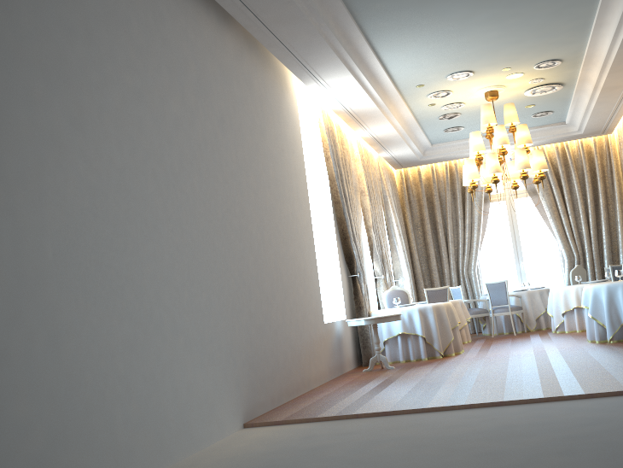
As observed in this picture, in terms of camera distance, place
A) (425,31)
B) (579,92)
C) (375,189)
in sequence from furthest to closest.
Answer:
(375,189) → (579,92) → (425,31)

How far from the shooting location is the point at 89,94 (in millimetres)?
5201

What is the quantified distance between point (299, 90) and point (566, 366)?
17.5 ft

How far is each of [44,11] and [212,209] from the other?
8.86 feet

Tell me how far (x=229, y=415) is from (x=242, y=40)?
4.31m

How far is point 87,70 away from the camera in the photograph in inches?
206

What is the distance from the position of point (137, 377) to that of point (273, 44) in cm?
476

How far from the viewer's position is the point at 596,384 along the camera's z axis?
6.78m

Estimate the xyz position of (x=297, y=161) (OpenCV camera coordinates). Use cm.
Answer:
(-19, -99, 1031)

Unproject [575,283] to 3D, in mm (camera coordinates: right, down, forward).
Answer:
(5368, 1012, 15404)

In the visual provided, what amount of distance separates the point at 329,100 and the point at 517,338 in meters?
5.88

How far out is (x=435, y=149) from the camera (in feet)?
56.3

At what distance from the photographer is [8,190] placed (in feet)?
13.8

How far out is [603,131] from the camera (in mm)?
16486

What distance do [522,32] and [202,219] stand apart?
5716 millimetres

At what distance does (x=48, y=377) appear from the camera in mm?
4337

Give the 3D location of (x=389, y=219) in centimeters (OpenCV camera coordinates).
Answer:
(172, -33, 1663)

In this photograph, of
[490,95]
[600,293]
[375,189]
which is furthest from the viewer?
[375,189]

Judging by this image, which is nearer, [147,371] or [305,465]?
[305,465]

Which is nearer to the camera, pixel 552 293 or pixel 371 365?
pixel 371 365

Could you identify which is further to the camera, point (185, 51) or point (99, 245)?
point (185, 51)

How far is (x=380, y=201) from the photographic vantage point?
15321 mm

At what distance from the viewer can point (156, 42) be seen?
6399mm
